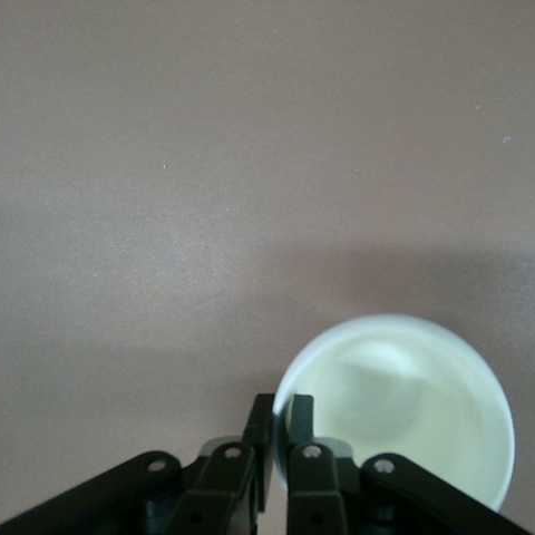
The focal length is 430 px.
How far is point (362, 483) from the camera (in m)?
0.111
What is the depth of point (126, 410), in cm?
22.6
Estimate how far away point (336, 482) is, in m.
0.107
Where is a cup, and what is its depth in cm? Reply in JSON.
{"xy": [397, 383], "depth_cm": 20.2}
